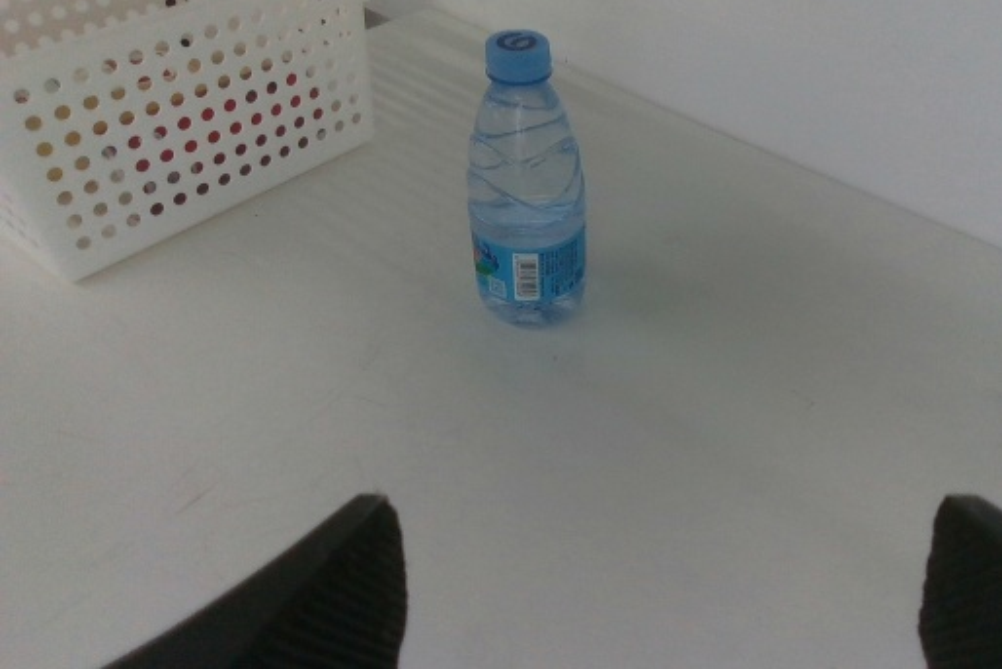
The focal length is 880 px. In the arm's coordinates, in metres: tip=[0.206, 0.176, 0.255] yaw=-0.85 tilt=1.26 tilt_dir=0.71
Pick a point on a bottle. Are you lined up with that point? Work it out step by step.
Bottle: at (525, 182)
Where the gripper would land, going straight down: below the image
Offset right in the image ≈ -0.053 m
Offset up in the image ≈ 0.329 m
Image right, in the arm's axes = (cos(yaw), sin(yaw)) = (cos(-0.85), sin(-0.85)) = (0.660, -0.751)
Image up, in the arm's axes = (-sin(yaw), cos(yaw)) = (0.751, 0.660)
Move = offset right × image right + offset up × image up = -0.053 × (0.660, -0.751) + 0.329 × (0.751, 0.660) = (0.212, 0.257) m
New position = tip + move = (0.206, 0.176) + (0.212, 0.257) = (0.418, 0.433) m
Distance to move = √(0.212² + 0.257²) = 0.333 m
Lined up (within 0.02 m)? 0.333 ≥ 0.02, so no
